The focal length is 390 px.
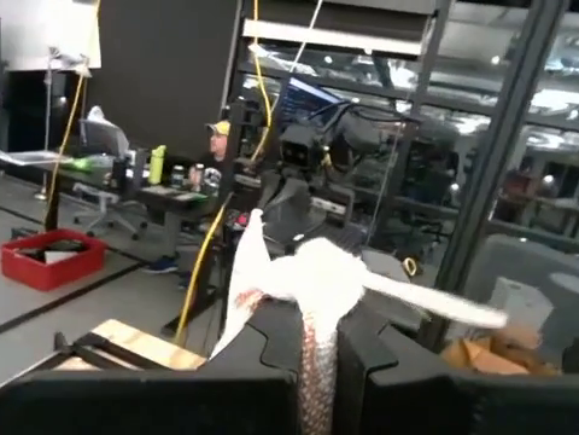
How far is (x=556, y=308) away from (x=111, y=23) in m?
3.701

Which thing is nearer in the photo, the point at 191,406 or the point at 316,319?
the point at 191,406

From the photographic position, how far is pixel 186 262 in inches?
120.39

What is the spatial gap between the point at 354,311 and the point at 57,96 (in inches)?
171.54

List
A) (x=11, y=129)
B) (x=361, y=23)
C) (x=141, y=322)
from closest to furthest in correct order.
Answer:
(x=141, y=322) < (x=361, y=23) < (x=11, y=129)

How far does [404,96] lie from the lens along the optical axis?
3157 mm

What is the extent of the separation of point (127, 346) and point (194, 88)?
2.728 meters

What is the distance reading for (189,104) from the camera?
10.809ft

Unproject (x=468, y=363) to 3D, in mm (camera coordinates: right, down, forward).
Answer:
(575, 470, 1297)

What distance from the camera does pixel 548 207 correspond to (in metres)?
3.169

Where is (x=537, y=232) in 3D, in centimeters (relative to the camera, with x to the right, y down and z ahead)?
(194.9, 12.0, 322.1)

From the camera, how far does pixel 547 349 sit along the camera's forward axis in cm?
136.9

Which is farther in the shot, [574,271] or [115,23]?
[115,23]

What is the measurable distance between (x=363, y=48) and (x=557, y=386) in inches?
133.29

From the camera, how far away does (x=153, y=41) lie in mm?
3247

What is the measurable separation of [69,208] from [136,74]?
1510 mm

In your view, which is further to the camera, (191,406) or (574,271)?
(574,271)

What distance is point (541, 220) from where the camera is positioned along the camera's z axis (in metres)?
3.198

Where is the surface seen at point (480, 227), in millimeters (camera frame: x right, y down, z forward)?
(294, 16, 625)

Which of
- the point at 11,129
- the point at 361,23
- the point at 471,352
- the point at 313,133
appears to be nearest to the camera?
the point at 313,133

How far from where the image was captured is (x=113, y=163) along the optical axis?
2.417m

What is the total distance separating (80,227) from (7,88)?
1736 mm

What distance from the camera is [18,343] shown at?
1866mm
